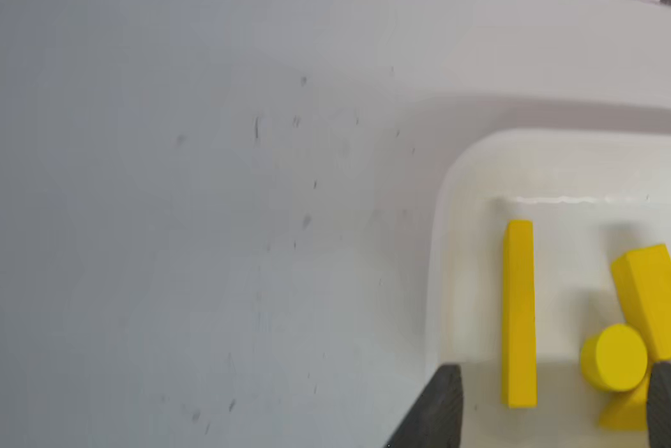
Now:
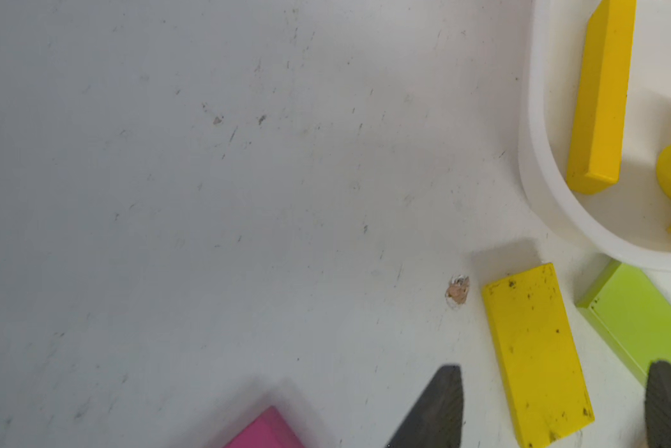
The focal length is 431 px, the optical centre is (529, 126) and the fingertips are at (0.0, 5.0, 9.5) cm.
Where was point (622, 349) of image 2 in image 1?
out of view
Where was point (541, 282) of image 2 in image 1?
out of view
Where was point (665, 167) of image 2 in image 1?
[584, 363]
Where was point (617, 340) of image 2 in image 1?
out of view
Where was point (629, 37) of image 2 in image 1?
[530, 261]
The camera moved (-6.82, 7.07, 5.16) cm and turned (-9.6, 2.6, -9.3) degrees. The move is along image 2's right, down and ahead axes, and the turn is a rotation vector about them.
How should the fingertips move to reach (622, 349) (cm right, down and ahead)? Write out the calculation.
Match in image 1: out of view, so can't triangulate
Estimated depth ~ 19.1 cm
Right of the camera ~ 4.1 cm
Down from the camera ~ 9.2 cm
Offset = (right, down, depth) - fingertips = (4.1, 9.2, 19.1) - (0.0, 5.0, 9.5) = (4.1, 4.2, 9.6) cm
Is that point where the fingertips would close? no
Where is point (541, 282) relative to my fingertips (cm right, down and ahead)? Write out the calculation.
Match in image 1: out of view, so can't triangulate
Estimated depth ~ 18.7 cm
Right of the camera ~ 0.5 cm
Down from the camera ~ 6.3 cm
Offset = (right, down, depth) - fingertips = (0.5, 6.3, 18.7) - (0.0, 5.0, 9.5) = (0.5, 1.3, 9.2) cm
Is that point where the fingertips would close? no
